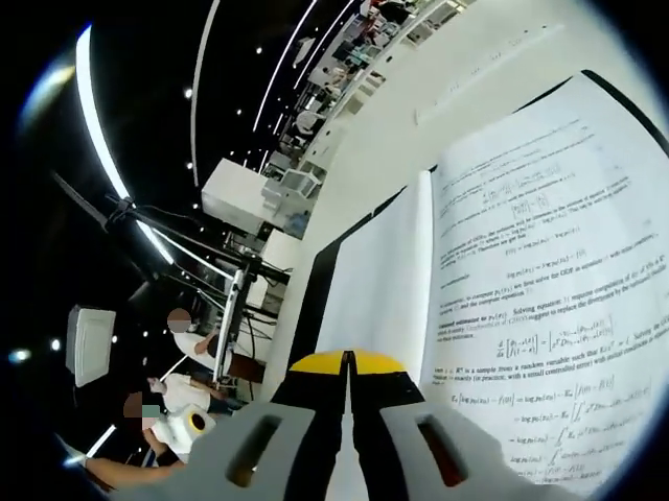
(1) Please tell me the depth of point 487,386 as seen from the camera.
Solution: 2.7 in
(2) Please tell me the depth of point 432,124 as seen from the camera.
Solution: 9.0 in
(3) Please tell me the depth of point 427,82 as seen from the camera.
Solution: 11.5 in
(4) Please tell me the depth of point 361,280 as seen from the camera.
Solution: 9.0 in
